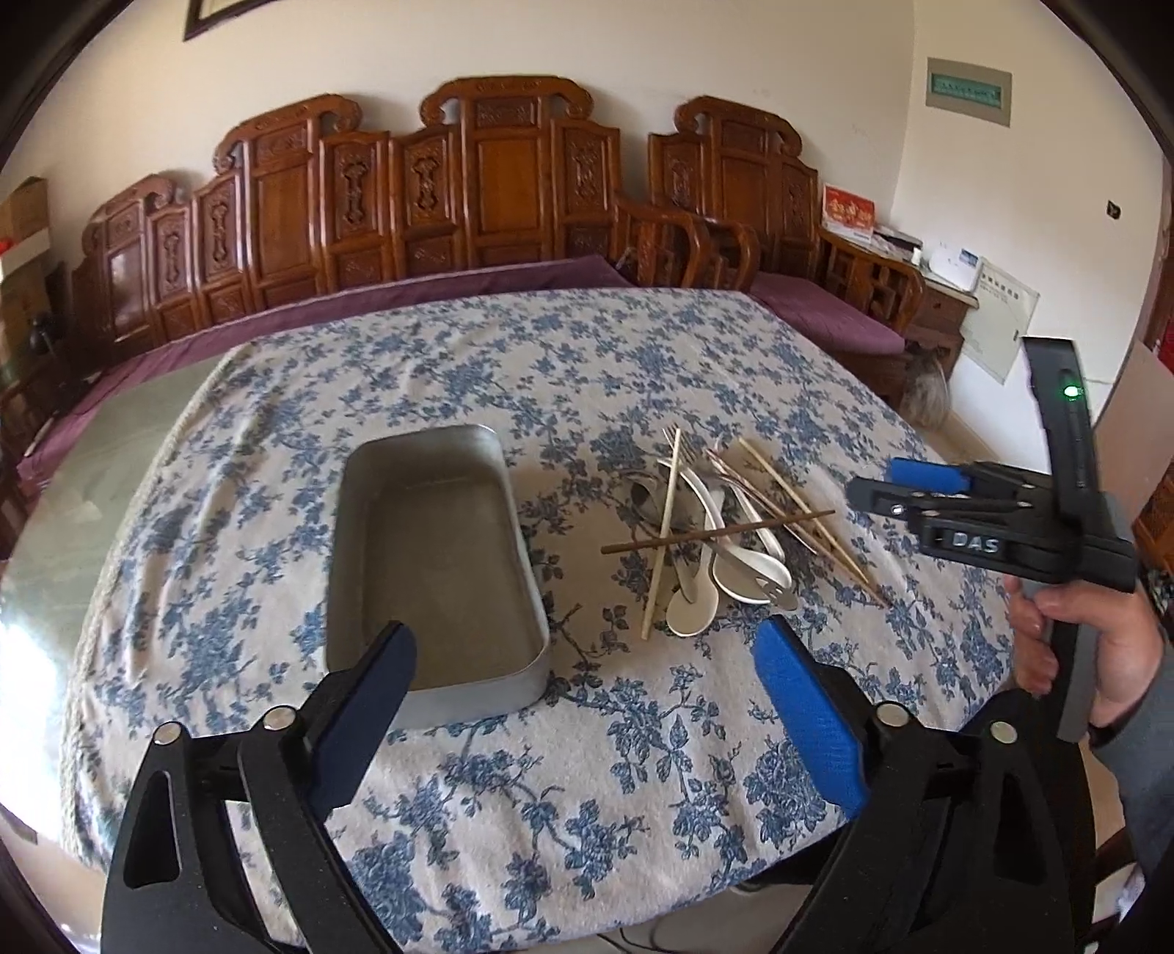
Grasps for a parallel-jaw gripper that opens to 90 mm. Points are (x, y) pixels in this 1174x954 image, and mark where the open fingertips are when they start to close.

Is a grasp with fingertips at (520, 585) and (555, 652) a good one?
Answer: No

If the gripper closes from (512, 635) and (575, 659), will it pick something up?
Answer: Yes

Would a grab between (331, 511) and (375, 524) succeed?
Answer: Yes

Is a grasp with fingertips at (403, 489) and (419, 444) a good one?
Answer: Yes

